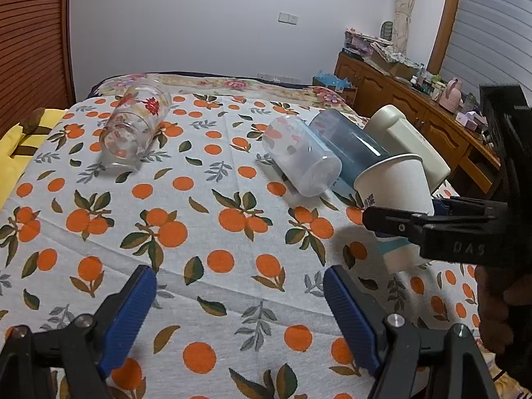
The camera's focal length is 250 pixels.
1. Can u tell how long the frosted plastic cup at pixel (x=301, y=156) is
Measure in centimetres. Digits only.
9.5
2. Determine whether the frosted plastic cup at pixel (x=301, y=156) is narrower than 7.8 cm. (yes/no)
Yes.
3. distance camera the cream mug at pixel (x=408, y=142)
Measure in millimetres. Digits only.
282
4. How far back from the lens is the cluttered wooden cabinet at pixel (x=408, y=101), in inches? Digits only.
52.1
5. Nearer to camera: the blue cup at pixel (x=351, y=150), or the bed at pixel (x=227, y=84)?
blue cup
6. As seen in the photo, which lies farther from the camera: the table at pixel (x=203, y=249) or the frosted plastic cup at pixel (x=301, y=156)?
frosted plastic cup
